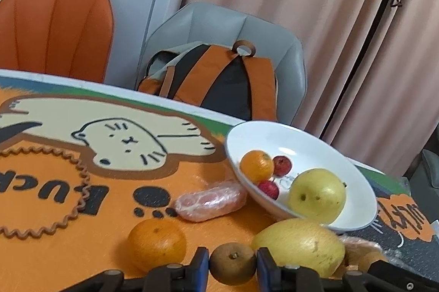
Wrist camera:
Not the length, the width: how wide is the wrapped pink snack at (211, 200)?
~1.1 in
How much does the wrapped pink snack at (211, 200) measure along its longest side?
~2.8 in
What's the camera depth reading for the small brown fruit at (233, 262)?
~5.2 in
